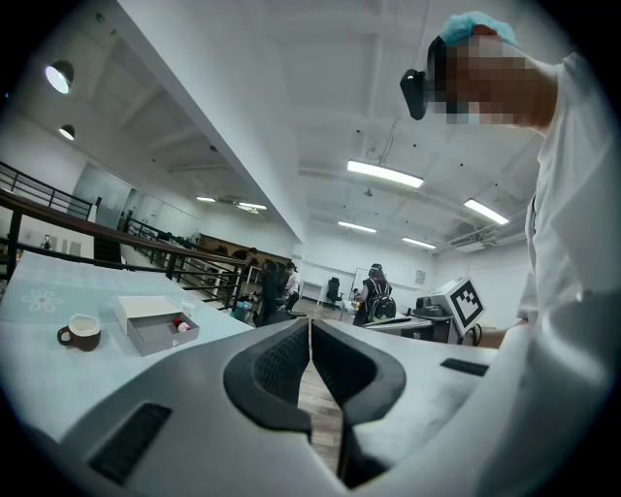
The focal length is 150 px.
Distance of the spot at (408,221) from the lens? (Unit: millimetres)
Its depth is about 4234 millimetres.

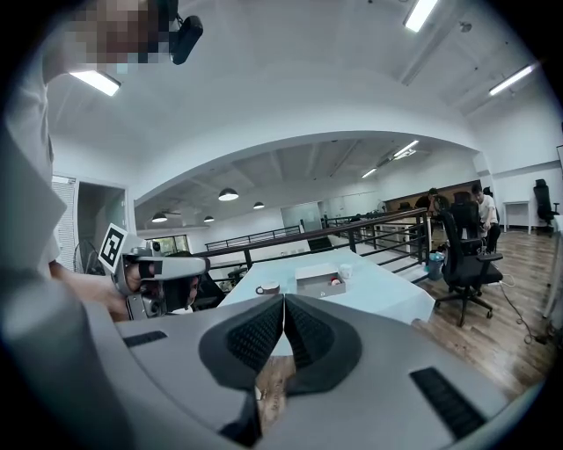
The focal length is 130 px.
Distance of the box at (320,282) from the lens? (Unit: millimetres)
Its depth is about 709 millimetres.

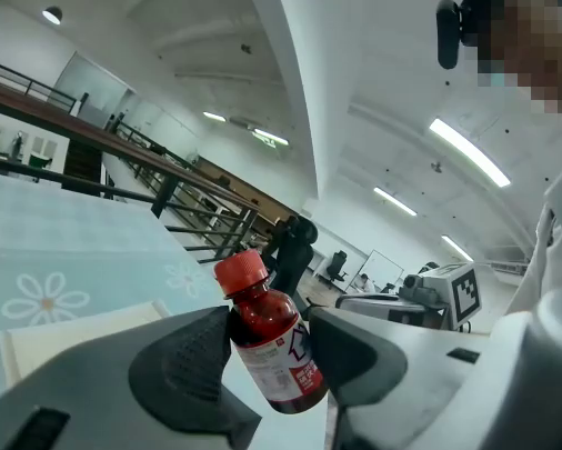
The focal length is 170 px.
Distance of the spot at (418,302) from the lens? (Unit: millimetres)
Its depth is about 189 millimetres.

